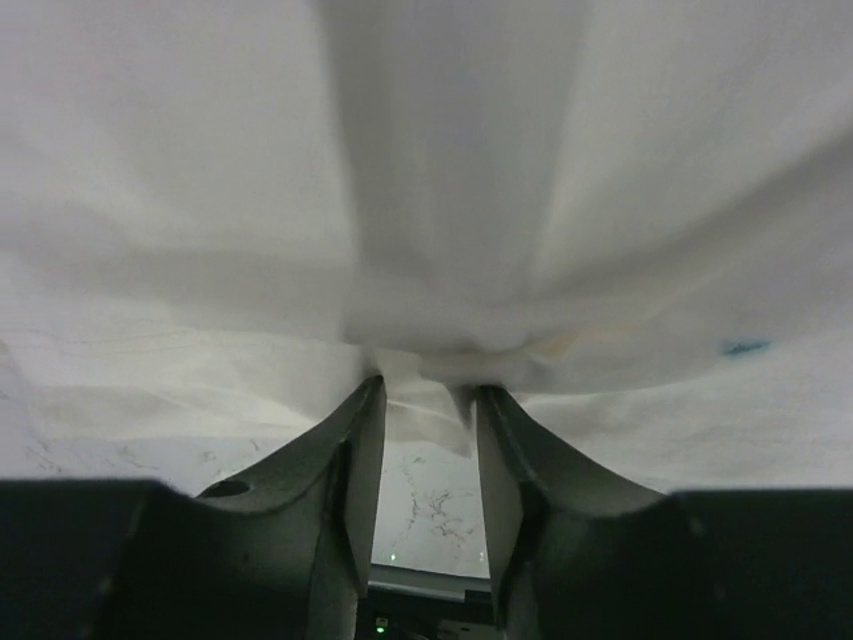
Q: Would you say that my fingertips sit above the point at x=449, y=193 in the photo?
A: No.
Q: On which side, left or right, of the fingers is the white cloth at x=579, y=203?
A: I'm going with right.
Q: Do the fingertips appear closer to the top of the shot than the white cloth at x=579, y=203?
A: No.
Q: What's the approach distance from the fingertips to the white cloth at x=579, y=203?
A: 8 mm more.
